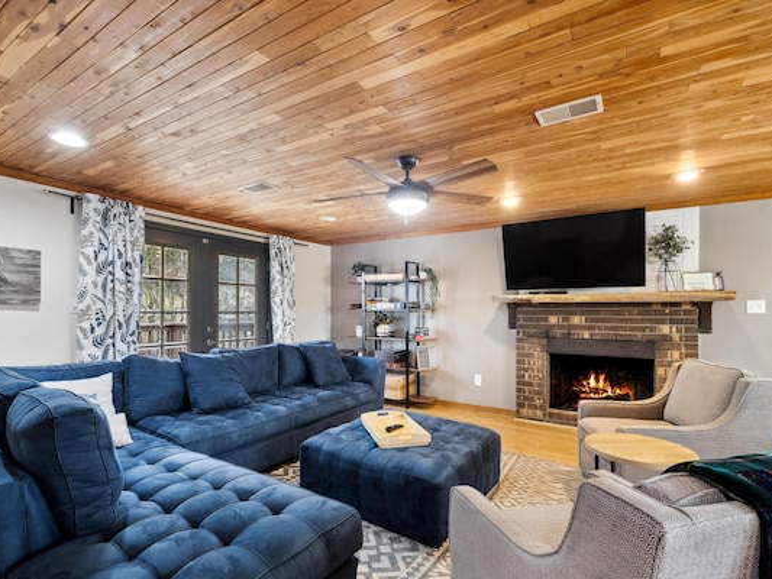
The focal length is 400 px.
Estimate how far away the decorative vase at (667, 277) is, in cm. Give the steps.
Opposite edges: (668, 260), (668, 291)
Physical size ≈ 31.2 cm
Size in pixels = 291 - 260 = 31 px
Distance from the camera = focal length × physical size / size in pixels = 400 × 31.2 / 31 = 402.6 cm
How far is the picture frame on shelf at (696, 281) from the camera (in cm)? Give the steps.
Opposite edges: (682, 281), (715, 280)
Physical size ≈ 31.0 cm
Size in pixels = √((715 - 682)² + (281 - 280)²) = 33 px
Distance from the camera = focal length × physical size / size in pixels = 400 × 31.0 / 33 = 375.8 cm
